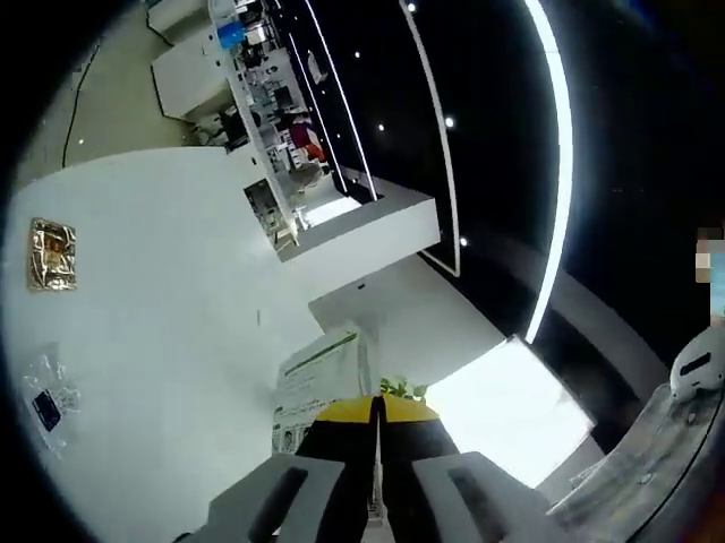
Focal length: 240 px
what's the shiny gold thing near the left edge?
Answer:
It looks like a small foil packet.
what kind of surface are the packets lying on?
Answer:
A smooth white tabletop
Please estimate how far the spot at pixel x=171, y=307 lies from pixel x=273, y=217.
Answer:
approx. 10.7 feet
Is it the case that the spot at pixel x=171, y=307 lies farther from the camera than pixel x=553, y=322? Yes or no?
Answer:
no
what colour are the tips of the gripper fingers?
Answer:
The fingertips are yellow.
